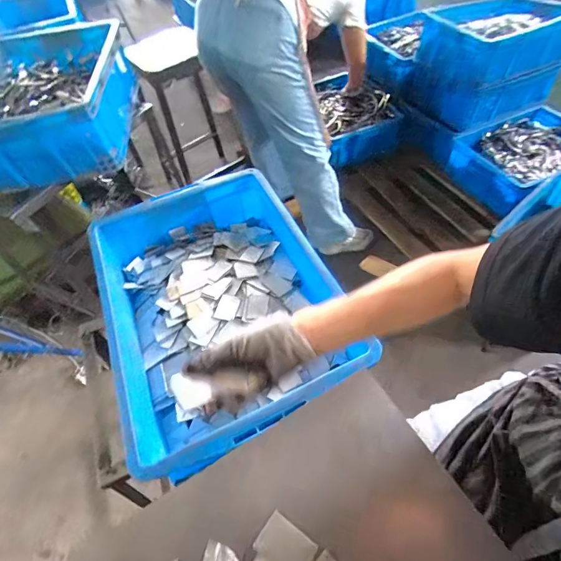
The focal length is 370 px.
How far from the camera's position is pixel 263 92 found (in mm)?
1111

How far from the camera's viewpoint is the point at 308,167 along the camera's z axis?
50.81 inches

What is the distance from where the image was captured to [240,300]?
2.125ft

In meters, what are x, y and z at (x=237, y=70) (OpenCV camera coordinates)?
(-0.126, -0.610, 1.077)

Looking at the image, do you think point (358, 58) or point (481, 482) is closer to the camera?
point (481, 482)

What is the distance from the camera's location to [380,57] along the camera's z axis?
5.559ft

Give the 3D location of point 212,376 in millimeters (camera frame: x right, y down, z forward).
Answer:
(-69, 97, 372)

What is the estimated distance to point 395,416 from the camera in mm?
394

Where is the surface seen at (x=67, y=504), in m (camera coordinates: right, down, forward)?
(-0.616, 0.649, 1.072)

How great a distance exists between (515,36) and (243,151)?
1.221 meters

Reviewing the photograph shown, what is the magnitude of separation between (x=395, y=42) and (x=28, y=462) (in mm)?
2253

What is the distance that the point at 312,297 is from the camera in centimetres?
64.5

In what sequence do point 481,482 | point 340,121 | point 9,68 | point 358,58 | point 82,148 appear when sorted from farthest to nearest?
point 340,121 > point 358,58 > point 9,68 > point 82,148 > point 481,482

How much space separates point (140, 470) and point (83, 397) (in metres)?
0.978

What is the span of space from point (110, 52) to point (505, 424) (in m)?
1.144

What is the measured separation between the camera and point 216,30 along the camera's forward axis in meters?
1.008

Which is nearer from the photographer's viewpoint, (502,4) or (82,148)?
(82,148)

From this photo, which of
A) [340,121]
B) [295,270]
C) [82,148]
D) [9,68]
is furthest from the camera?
[340,121]

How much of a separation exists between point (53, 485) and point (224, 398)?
1.105 meters

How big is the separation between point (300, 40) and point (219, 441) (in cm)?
104.5

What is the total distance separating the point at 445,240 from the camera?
1.508 metres

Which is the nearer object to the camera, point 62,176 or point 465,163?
point 62,176

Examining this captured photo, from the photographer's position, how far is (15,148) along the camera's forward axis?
81.8cm
